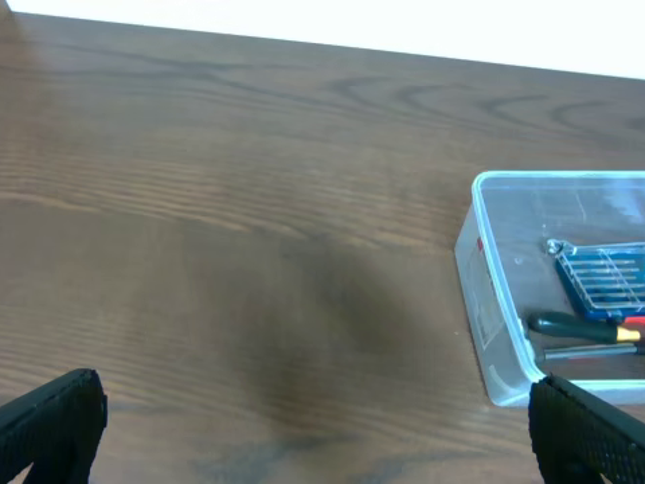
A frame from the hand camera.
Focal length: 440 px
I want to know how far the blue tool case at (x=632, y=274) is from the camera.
Approximately 41.7 centimeters.

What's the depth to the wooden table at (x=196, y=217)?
Approximately 45.5 centimeters.

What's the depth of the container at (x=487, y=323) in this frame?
Approximately 34.2 centimeters.

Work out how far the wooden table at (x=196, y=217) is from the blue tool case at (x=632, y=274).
Approximately 43.4 centimeters.

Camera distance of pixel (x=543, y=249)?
Approximately 44.9 centimeters.

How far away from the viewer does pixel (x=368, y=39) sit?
Approximately 61.8 centimeters.

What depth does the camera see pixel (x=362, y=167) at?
Approximately 50.4 centimeters.

